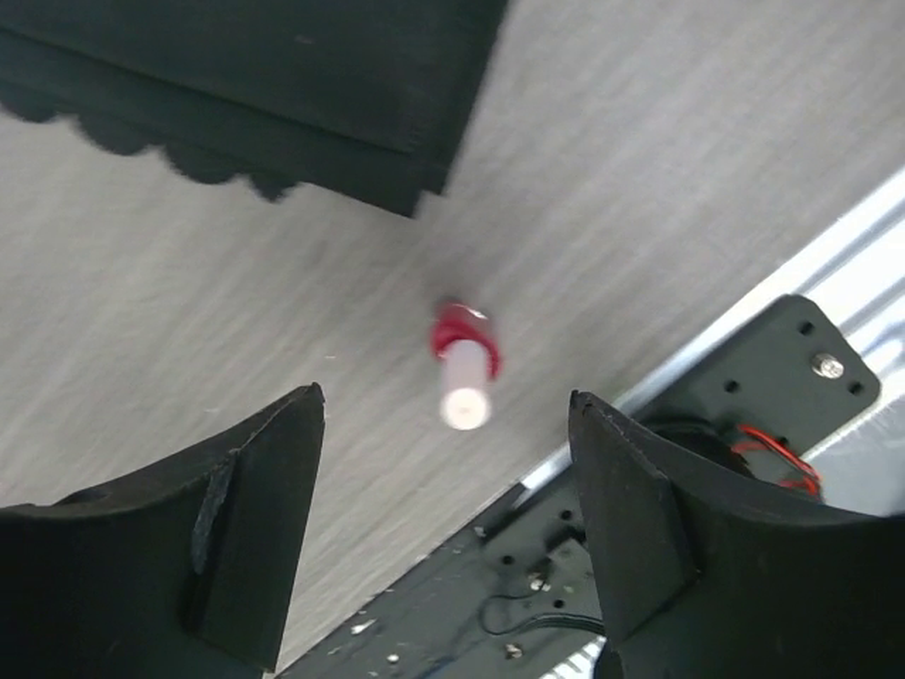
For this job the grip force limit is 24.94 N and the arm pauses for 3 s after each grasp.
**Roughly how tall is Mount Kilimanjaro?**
About 5,895 metres.

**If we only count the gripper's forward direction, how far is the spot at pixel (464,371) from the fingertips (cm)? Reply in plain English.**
Something like 2.7 centimetres.

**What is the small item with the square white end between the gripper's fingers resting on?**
A greyish surface, but its white end is round.

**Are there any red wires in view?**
Yes, there are red wires at the lower right.

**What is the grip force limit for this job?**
The grip force limit is 24.94 N.

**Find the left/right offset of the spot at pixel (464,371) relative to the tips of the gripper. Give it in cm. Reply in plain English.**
Maybe 0.6 centimetres to the right.

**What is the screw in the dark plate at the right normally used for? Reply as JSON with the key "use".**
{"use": "fastening parts together"}

